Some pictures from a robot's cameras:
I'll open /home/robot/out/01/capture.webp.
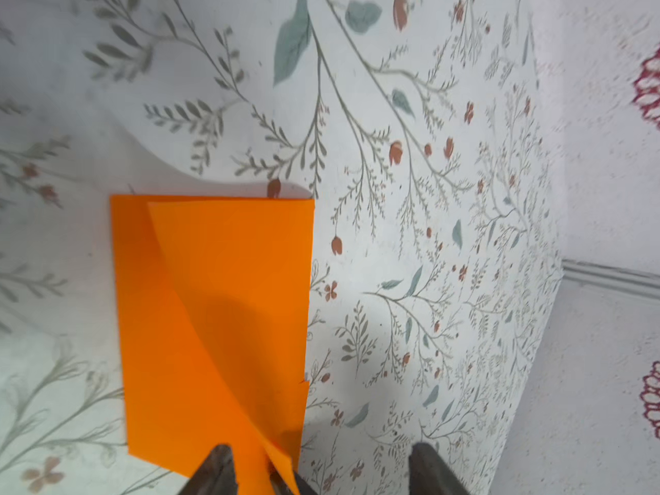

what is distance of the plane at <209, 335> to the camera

The plane at <209, 335> sits about 15 cm away.

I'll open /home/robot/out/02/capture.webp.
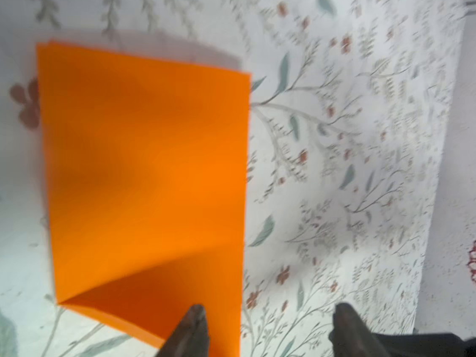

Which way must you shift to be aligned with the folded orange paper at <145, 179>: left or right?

The answer is left.

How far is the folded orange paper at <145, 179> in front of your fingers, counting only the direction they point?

About 6 cm, forward only.

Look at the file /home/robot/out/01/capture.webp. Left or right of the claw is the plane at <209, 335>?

That's left.

